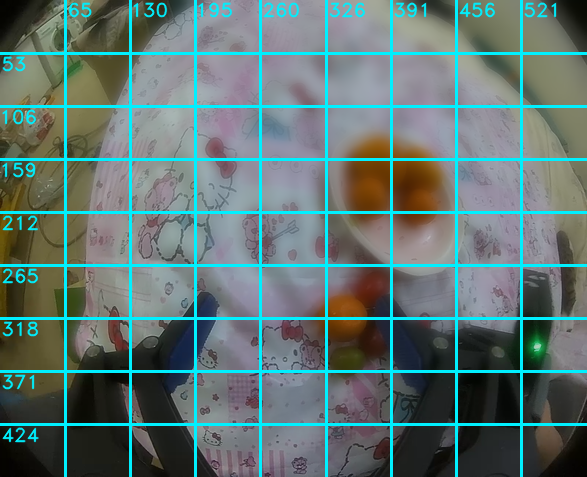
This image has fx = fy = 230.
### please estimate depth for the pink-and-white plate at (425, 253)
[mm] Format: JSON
{"estimate_mm": 237}

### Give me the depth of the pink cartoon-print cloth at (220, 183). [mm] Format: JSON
{"estimate_mm": 204}

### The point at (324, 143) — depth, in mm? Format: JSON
{"estimate_mm": 254}

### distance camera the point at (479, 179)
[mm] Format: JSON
{"estimate_mm": 296}

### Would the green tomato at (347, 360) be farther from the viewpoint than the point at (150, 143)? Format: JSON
{"estimate": false}

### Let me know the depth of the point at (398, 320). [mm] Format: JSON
{"estimate_mm": 85}

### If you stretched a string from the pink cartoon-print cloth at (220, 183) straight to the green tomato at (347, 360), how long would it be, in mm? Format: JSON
{"estimate_mm": 202}

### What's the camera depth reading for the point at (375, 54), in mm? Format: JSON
{"estimate_mm": 338}

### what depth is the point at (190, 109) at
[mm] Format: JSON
{"estimate_mm": 208}

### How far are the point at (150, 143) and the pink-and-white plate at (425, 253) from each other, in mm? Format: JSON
{"estimate_mm": 350}

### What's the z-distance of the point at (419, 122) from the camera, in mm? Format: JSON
{"estimate_mm": 320}

